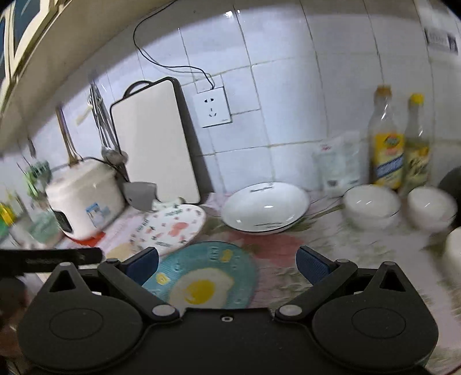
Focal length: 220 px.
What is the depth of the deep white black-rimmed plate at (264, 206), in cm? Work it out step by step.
Actual size ≈ 19.6 cm
Edges: (220, 212), (308, 204)
Apparent size = √((308 − 220)² + (212 − 204)²) = 88 px
Depth = focal length × actual size ÷ apparent size = 220 × 19.6 ÷ 88 = 49.0 cm
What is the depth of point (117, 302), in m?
0.057
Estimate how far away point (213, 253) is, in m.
0.395
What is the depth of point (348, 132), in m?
0.417
